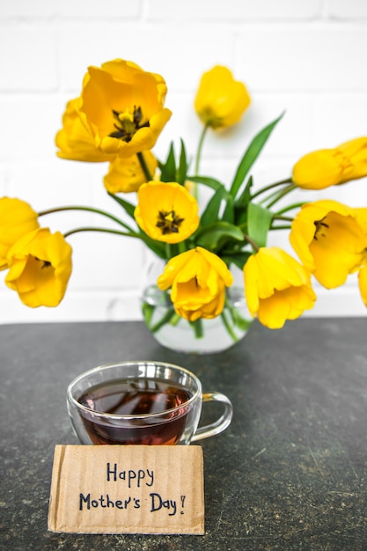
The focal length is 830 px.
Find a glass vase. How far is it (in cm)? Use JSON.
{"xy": [196, 329], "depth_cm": 83.3}
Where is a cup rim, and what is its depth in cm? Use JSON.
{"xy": [131, 415], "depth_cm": 59.5}
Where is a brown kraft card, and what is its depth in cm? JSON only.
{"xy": [128, 490], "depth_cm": 56.6}
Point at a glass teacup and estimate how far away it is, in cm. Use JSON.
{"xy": [141, 405], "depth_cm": 61.3}
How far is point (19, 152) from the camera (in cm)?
102.8
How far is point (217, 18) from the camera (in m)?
0.994
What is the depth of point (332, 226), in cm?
71.1
